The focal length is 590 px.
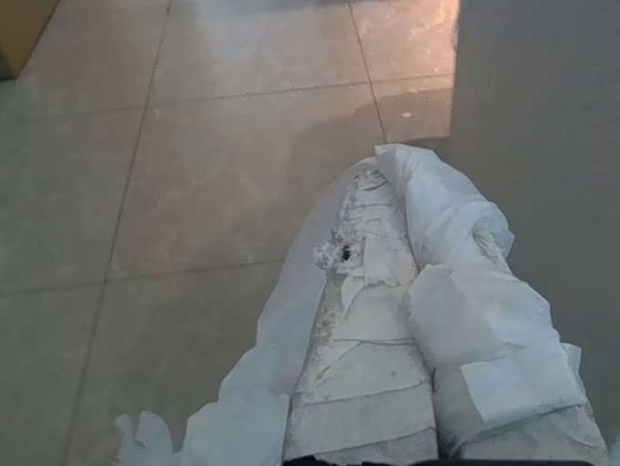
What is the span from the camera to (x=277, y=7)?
1.957 m

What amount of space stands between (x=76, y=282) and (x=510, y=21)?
92.7cm

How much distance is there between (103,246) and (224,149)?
369 millimetres

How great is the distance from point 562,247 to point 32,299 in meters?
0.984

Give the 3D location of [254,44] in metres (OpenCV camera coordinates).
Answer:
(-0.168, -0.570, 1.795)

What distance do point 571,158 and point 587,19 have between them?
12.5 cm

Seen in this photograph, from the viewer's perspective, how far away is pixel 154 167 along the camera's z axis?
141.3cm

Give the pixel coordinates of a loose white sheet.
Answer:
(247, 424)

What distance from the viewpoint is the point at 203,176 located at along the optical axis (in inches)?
54.12

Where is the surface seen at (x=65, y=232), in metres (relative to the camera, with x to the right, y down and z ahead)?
(-0.511, -0.002, 1.288)

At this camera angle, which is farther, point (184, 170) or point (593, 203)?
point (184, 170)

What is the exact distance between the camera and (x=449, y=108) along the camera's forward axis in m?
1.482

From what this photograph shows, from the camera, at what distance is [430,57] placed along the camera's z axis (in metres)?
1.660

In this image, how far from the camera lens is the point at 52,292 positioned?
1174 mm

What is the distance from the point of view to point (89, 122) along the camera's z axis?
62.02 inches

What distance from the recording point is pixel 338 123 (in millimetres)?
1475

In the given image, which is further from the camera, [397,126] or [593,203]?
[397,126]

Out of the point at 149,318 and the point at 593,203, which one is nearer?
the point at 593,203
